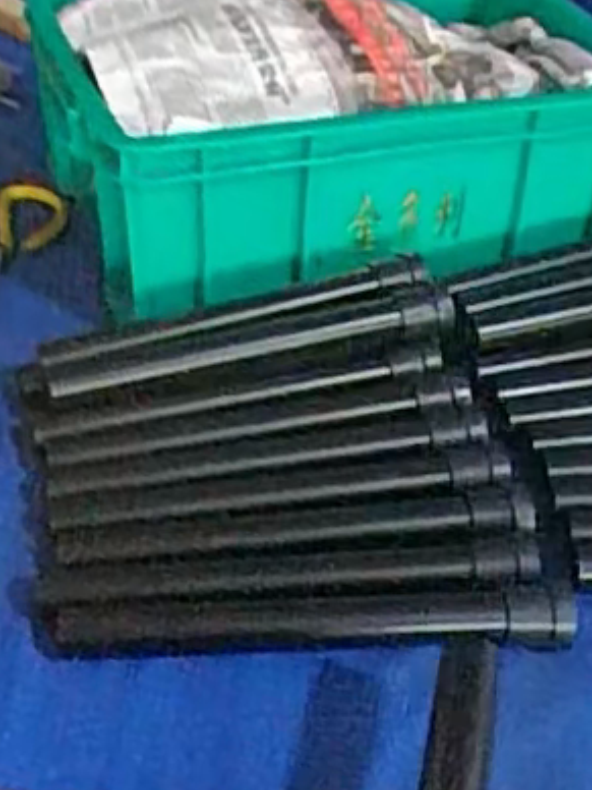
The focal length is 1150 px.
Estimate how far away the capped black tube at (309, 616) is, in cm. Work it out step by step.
Endpoints: (42, 630), (576, 613)
True size ~ 26.2 cm
Size in pixels = sqrt((576 - 42)**2 + (630 - 613)**2) = 534 px
Depth = focal length * true size / size in pixels = 1150 * 26.2 / 534 = 56.4 cm
